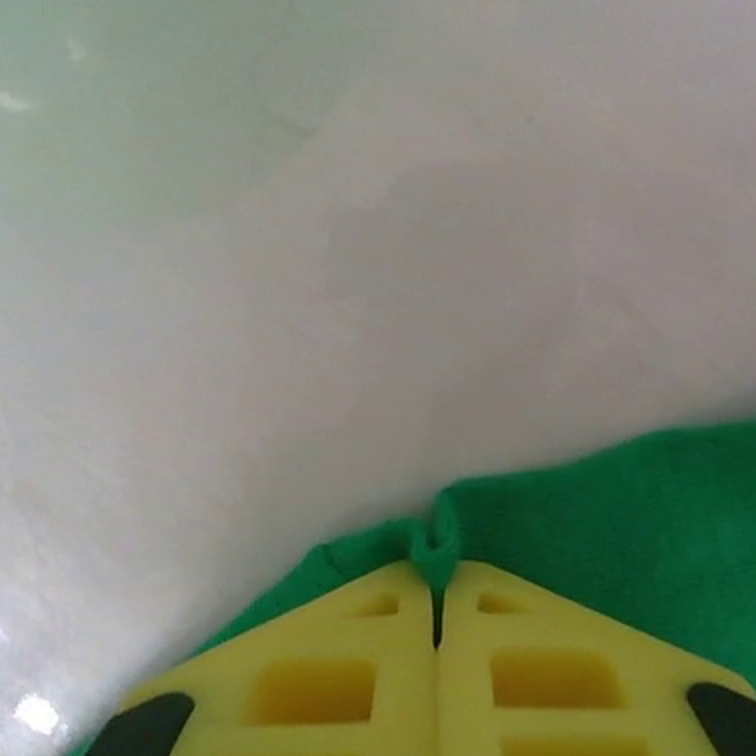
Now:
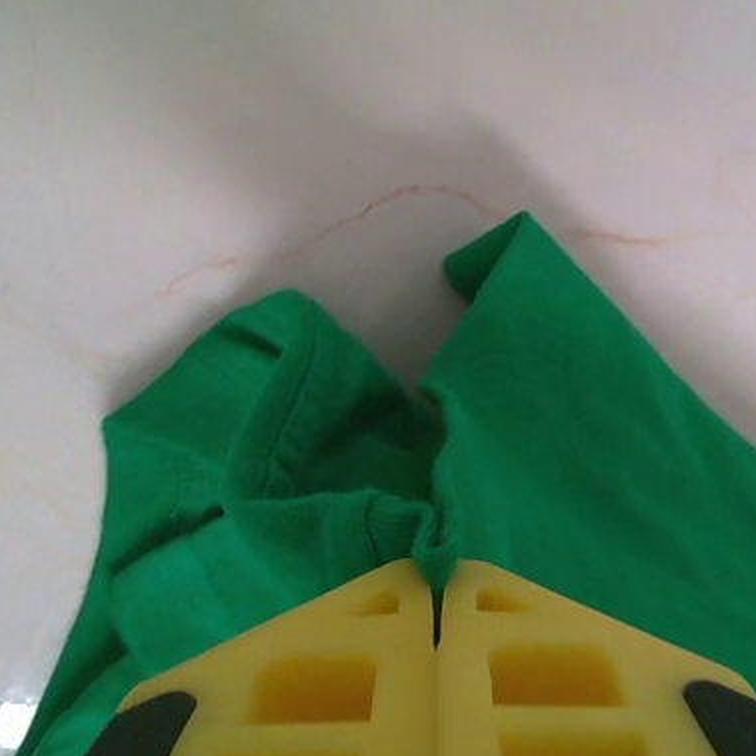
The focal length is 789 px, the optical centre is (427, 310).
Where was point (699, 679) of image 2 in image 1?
on the gripper
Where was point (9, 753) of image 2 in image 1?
out of view
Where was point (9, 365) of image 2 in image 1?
out of view
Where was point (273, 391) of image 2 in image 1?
out of view
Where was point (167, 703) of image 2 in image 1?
on the gripper
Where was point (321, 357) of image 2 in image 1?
out of view
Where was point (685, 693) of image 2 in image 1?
on the gripper
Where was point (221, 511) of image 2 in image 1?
out of view
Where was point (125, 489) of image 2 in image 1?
out of view
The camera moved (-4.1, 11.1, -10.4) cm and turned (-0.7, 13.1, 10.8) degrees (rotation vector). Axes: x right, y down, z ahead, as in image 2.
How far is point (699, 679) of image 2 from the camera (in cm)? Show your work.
Match in image 1: it moves with the camera, so can't triangulate
Depth by eye: about 6.4 cm
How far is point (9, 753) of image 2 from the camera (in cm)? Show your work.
Match in image 1: out of view, so can't triangulate
Depth by eye: about 18.3 cm
